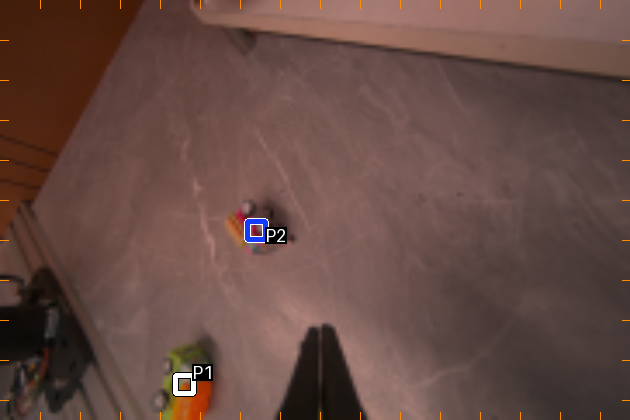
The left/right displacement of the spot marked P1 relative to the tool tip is 106 mm left.
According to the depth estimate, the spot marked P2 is 194 mm from the camera.
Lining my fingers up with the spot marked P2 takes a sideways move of 48 mm left.
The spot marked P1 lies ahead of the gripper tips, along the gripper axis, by 50 mm.
